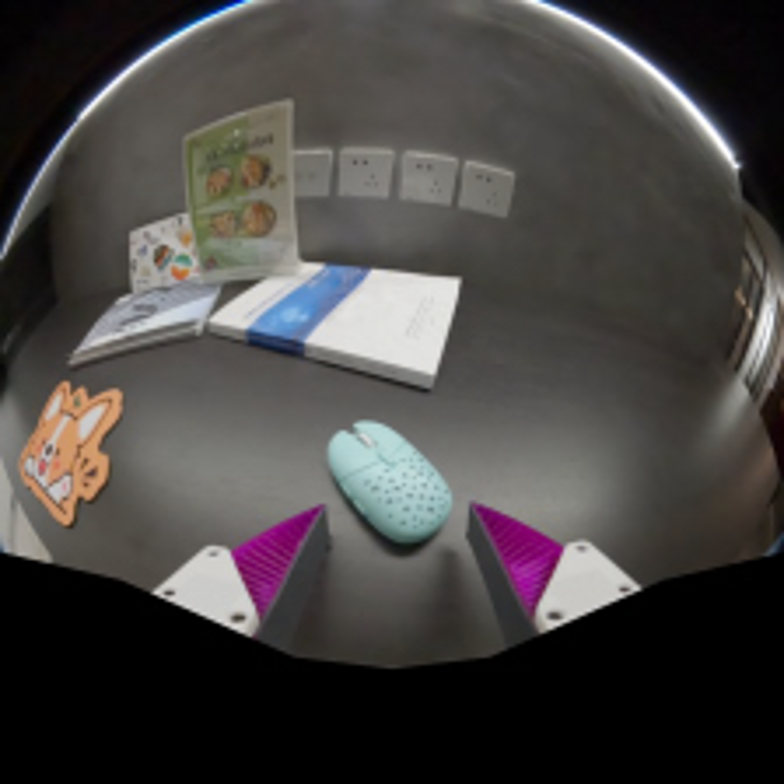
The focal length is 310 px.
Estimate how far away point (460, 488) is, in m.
0.23
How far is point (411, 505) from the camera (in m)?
0.19
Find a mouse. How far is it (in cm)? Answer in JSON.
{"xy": [386, 477], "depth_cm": 19.7}
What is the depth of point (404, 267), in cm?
52.4
